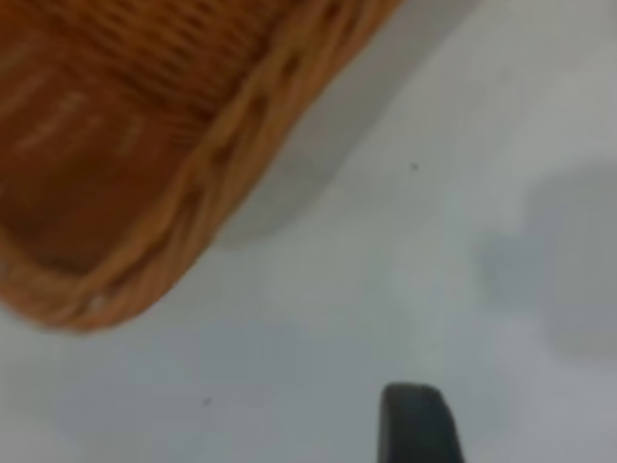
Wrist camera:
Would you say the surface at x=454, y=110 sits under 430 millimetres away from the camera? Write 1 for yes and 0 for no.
1
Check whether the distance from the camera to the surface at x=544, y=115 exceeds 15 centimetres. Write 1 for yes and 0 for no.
1
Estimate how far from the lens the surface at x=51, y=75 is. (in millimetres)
That's 291 millimetres.
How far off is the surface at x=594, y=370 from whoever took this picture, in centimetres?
27.8 centimetres.
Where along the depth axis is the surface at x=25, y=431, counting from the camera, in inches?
I'd estimate 13.1 inches.
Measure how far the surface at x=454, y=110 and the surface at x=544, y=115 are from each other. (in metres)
Close to 0.025 metres.
